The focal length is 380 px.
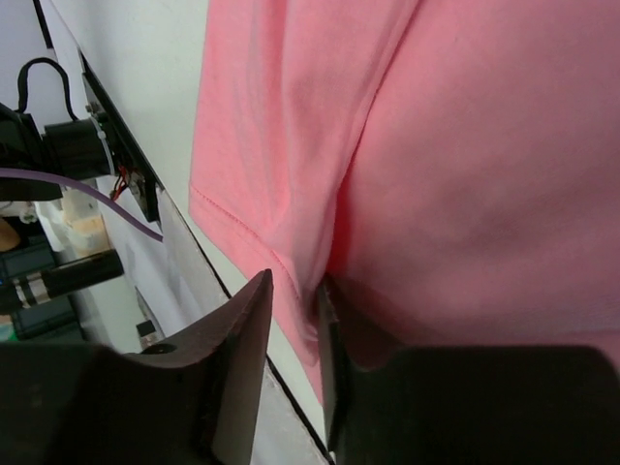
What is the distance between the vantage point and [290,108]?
0.116m

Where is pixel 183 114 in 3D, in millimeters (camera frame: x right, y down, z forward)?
(-78, -76, 231)

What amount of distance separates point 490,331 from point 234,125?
127mm

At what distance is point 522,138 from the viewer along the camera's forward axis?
0.076 m

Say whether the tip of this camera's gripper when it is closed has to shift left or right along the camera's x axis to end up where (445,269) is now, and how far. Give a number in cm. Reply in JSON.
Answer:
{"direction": "right", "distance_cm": 4.2}

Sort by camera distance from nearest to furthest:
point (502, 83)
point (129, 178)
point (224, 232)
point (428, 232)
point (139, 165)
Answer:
1. point (502, 83)
2. point (428, 232)
3. point (224, 232)
4. point (139, 165)
5. point (129, 178)

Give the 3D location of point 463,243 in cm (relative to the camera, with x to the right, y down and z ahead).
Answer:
(3.8, 0.1, 9.3)

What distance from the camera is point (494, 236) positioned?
8.6 cm

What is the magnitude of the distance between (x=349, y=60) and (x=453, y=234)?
52mm

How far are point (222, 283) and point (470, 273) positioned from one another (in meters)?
0.216

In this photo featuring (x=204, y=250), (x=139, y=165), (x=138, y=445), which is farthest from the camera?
(x=139, y=165)

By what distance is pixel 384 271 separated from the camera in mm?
122

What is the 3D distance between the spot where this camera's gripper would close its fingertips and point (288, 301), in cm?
1.7

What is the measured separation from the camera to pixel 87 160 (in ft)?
1.267

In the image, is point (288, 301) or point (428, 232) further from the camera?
point (288, 301)

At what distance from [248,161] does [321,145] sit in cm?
5.6

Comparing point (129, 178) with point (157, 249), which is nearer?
point (129, 178)

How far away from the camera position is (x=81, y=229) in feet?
2.762

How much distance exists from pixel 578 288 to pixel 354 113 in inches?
2.69

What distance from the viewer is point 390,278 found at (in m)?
0.121

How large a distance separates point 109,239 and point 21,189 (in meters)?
0.579

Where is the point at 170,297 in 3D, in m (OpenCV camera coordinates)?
(-0.196, 0.084, 0.532)

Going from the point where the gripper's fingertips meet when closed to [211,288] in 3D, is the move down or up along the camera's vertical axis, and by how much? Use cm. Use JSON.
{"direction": "down", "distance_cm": 2.3}

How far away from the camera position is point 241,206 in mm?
180

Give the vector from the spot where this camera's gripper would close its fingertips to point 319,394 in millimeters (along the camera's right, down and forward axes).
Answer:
(11, 58, 31)

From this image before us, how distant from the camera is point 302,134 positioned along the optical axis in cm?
11.7
